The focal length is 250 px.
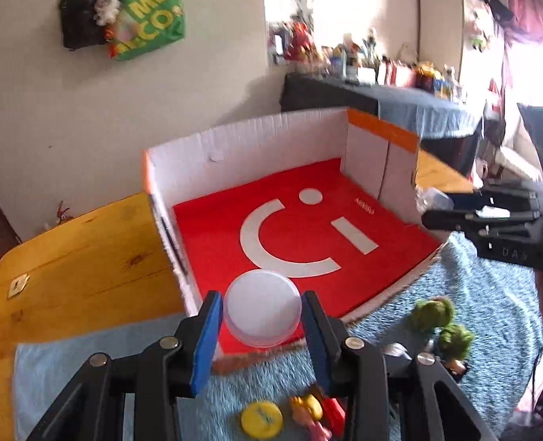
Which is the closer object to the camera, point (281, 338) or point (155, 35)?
point (281, 338)

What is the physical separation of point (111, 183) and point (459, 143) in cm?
207.6

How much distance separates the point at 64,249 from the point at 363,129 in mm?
464

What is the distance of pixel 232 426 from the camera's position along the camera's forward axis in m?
0.126

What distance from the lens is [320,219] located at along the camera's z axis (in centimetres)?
29.0

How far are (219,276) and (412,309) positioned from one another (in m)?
0.189

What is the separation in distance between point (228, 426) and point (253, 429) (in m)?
0.022

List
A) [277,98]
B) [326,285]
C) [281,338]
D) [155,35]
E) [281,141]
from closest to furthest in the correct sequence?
[281,338], [326,285], [281,141], [155,35], [277,98]

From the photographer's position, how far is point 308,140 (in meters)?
0.315

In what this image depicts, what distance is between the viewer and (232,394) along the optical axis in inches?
5.72

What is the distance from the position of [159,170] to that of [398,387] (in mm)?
271

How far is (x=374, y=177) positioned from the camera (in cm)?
31.1

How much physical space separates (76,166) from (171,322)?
119.8 centimetres

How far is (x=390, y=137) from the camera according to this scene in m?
0.261

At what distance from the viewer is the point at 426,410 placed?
1.61 inches

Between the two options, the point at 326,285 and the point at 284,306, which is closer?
the point at 284,306

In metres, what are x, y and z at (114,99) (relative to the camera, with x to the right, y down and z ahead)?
(-0.704, -0.570, 0.854)

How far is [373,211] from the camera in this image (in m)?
0.296

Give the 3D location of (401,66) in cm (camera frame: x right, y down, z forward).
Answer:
(75.8, -90.4, 108.0)

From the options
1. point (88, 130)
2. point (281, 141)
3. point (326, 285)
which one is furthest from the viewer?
point (88, 130)

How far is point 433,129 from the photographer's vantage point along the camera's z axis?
35.79 inches

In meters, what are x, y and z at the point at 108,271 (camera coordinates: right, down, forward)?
(-0.194, 0.059, 0.243)

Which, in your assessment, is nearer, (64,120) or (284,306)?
(284,306)
